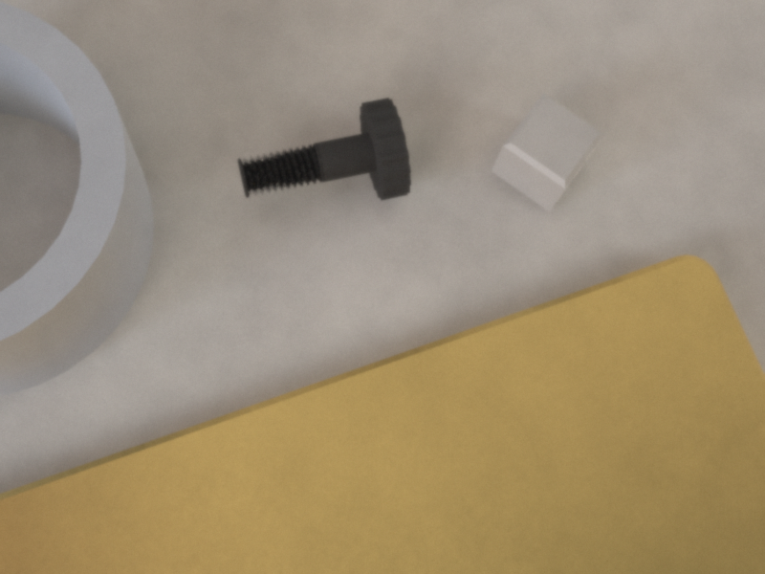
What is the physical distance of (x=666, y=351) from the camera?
11.06 inches

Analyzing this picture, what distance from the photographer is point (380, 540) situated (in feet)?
0.854

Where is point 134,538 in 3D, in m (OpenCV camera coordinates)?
(-0.064, 0.065, 0.256)

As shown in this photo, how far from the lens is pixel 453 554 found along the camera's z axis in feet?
0.856

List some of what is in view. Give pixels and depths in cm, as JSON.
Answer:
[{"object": "bolt", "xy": [341, 158], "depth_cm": 28.1}]

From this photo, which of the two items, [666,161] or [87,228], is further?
[666,161]

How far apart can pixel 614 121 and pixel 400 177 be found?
79mm

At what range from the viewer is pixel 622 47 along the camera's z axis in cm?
32.1

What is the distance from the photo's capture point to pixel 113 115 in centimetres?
24.9

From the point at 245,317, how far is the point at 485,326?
69mm

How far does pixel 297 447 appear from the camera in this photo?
10.46 inches

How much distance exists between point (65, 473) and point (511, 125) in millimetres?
167

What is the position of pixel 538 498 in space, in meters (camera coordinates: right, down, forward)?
(0.042, 0.057, 0.267)

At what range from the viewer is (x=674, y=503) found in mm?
269

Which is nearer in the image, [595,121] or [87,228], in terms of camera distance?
[87,228]

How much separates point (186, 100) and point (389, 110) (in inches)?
2.67

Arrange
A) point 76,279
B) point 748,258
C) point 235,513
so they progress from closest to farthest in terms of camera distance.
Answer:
point 76,279, point 235,513, point 748,258

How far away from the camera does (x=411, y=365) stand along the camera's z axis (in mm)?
274
